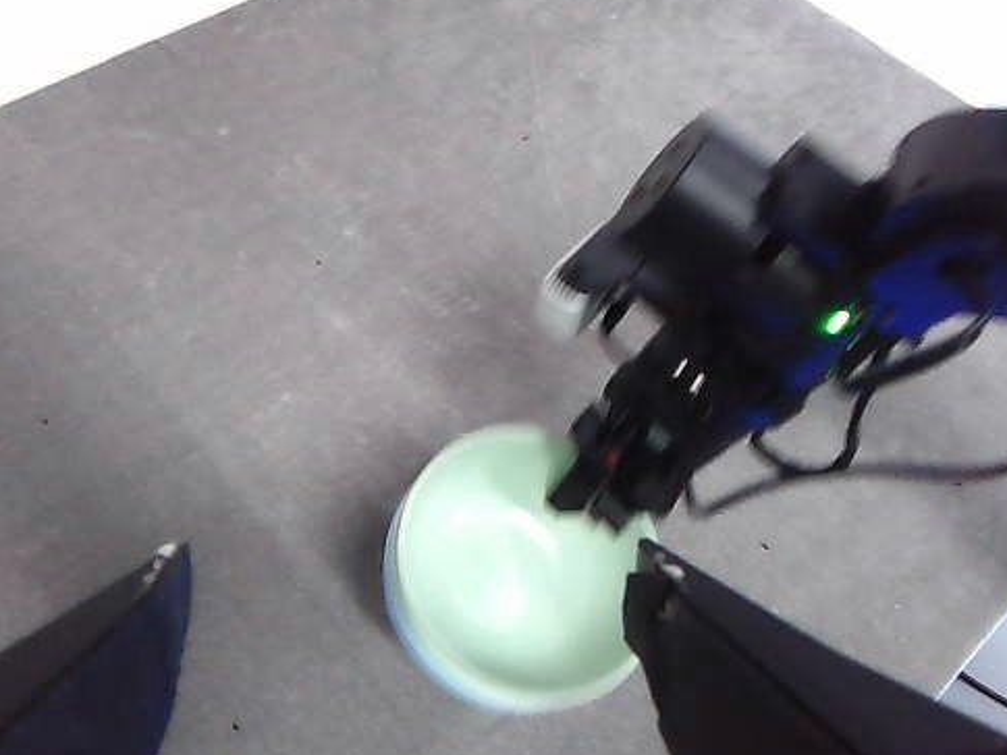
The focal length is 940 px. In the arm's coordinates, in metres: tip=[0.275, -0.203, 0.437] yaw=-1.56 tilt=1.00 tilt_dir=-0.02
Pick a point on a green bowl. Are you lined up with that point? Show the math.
Green bowl: at (505, 585)
Spot straight below the gripper: below the picture
Error right in the picture ≈ 0.068 m
Error up in the picture ≈ 0.159 m
Picture right, in the arm's axes = (cos(yaw), sin(yaw)) = (cos(-1.56), sin(-1.56)) = (0.011, -1.000)
Picture up, in the arm's axes = (-sin(yaw), cos(yaw)) = (1.000, 0.011)
Move = error right * picture right + error up * picture up = 0.068 * (0.011, -1.000) + 0.159 * (1.000, 0.011) = (0.160, -0.066) m
Target = tip + move = (0.275, -0.203) + (0.160, -0.066) = (0.435, -0.269) m
Length of the move = sqrt(0.160^2 + (-0.066)^2) = 0.173 m
Lined up (within 0.02 m)? 0.173 >= 0.02, so no
